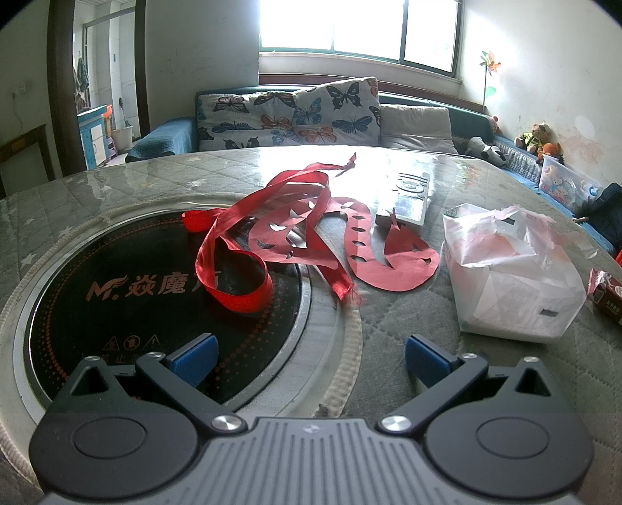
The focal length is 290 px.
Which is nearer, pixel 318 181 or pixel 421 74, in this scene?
pixel 318 181

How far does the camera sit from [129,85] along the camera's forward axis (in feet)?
8.935

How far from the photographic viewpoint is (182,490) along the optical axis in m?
0.035

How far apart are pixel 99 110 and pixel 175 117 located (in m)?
1.617

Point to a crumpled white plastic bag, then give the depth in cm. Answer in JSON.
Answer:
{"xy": [509, 272], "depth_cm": 12.6}

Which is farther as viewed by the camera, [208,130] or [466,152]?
[466,152]

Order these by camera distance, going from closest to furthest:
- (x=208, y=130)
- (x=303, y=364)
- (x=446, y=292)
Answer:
(x=303, y=364)
(x=446, y=292)
(x=208, y=130)

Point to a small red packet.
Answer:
(607, 291)

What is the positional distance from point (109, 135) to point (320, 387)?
3.667 meters

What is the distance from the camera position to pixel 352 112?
151.4 centimetres

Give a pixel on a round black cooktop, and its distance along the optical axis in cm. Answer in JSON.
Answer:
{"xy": [155, 295], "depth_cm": 17.7}

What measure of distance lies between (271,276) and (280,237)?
38 millimetres

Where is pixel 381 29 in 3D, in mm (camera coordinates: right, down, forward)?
(645, -2170, 1882)

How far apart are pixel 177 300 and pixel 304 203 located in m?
0.145

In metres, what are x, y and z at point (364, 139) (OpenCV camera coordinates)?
(0.323, -0.774, 1.581)

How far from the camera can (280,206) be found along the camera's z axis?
0.266 m

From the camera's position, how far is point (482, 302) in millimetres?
138

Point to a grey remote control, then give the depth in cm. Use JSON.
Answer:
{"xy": [408, 198], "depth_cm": 26.6}

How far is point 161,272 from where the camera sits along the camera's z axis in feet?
0.639

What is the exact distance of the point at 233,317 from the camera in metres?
0.167

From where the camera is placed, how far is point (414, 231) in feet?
0.763
